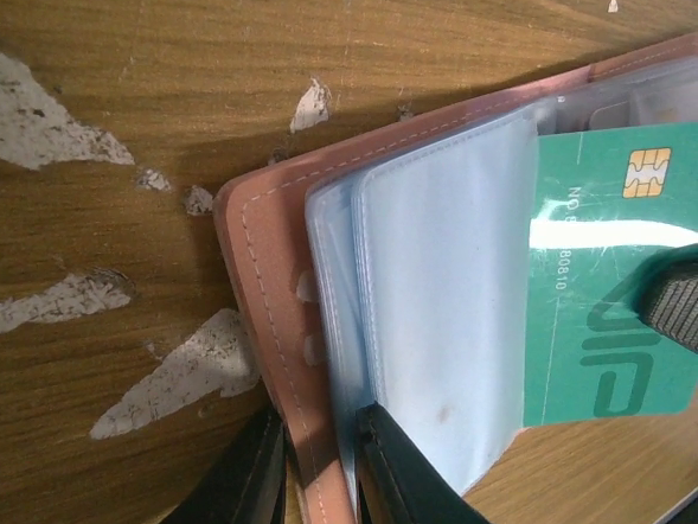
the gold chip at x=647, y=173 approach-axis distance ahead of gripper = 0.030 m.
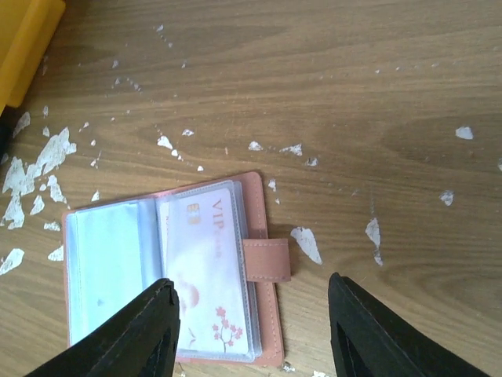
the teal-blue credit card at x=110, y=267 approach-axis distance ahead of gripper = 0.085 m.
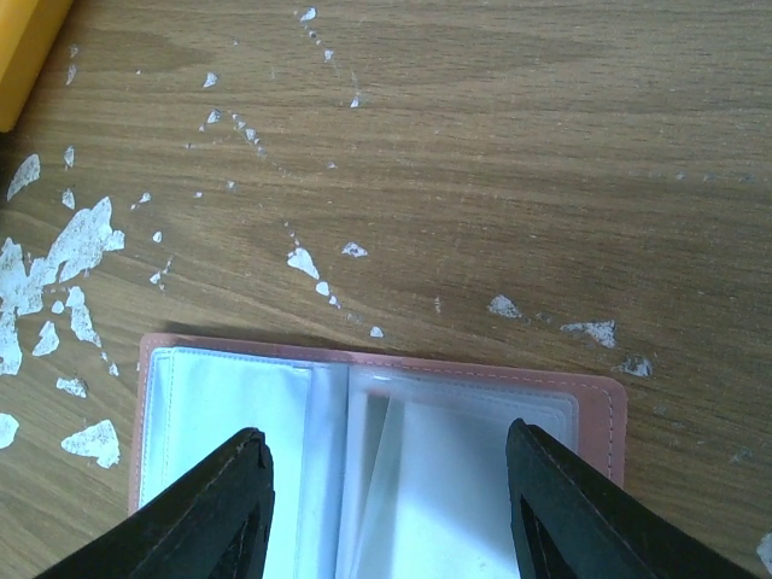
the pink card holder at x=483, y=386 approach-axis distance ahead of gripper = 0.027 m.
